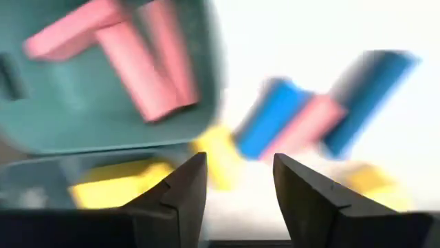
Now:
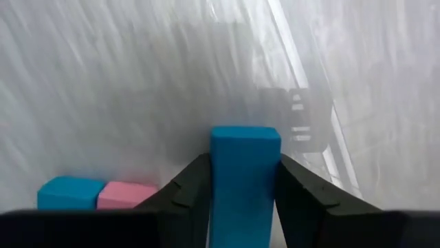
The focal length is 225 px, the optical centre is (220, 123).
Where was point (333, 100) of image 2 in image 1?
out of view
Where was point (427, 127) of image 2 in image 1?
out of view
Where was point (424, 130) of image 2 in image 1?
out of view
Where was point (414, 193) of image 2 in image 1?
out of view
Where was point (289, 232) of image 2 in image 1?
on the gripper
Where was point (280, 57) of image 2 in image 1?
out of view
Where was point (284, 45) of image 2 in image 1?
out of view
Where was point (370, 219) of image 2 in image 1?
on the gripper
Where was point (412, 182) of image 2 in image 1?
out of view
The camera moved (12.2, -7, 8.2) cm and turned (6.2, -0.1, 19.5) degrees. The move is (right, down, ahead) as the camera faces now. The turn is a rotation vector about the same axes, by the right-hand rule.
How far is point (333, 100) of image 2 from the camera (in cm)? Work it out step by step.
Same point in image 1: out of view, so can't triangulate
Depth ~ 10.3 cm
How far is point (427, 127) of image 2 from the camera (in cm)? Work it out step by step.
Same point in image 1: out of view, so can't triangulate
Depth ~ 10.8 cm
